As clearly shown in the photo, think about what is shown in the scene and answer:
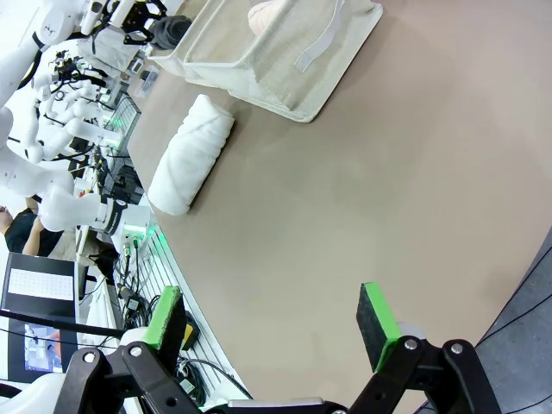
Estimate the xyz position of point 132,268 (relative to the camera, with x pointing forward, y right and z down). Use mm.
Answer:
(1033, -519, 198)

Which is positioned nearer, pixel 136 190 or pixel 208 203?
pixel 208 203

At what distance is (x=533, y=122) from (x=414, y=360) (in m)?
0.260

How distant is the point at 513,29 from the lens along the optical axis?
227 mm

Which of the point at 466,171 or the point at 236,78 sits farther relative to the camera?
the point at 236,78

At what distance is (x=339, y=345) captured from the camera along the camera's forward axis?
294 mm

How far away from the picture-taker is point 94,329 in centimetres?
67.7

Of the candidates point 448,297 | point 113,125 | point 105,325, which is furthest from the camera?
point 113,125

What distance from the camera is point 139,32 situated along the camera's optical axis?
59.8 centimetres

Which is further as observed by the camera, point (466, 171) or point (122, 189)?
point (122, 189)

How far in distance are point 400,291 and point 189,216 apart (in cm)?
41.5

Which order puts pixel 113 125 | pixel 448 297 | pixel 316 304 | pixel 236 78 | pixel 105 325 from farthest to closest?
pixel 113 125 → pixel 105 325 → pixel 236 78 → pixel 316 304 → pixel 448 297

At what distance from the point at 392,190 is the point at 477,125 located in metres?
0.109

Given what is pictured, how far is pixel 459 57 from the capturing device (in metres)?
0.274

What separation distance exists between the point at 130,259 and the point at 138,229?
0.120m

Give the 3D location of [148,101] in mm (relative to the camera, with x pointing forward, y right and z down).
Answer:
(1036, -470, -411)

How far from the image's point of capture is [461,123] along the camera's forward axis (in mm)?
262

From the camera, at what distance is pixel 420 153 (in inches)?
11.33

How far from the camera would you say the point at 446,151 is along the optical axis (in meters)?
0.268

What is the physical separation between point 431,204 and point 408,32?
0.758ft

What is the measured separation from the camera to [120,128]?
2058 millimetres

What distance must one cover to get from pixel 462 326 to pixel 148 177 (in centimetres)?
78.7

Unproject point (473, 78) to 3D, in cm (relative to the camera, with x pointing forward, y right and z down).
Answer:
(25.8, 20.3, -14.0)
